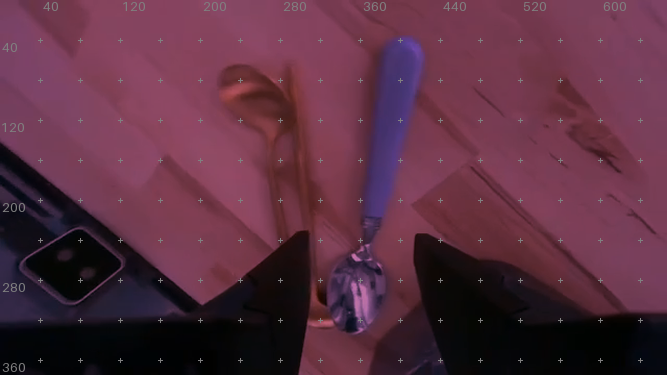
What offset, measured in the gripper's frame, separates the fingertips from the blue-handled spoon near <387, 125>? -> About 12mm to the right, 27mm up and 65mm forward.
